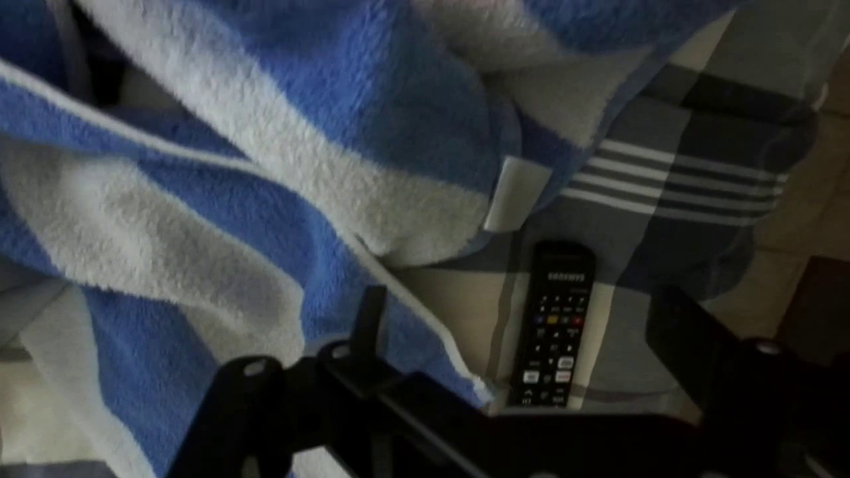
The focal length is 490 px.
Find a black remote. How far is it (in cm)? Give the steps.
Pixel: (558, 326)
Edge pixels: (522, 321), (582, 331)
Apparent span = sqrt((582 - 522)^2 + (331 - 321)^2) = 61 px
True span: about 4.1 cm
Depth = focal length * true span / apparent span = 490 * 4.1 / 61 = 32.9 cm
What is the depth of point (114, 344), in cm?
26.6
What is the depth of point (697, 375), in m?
0.132
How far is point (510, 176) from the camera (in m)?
0.234
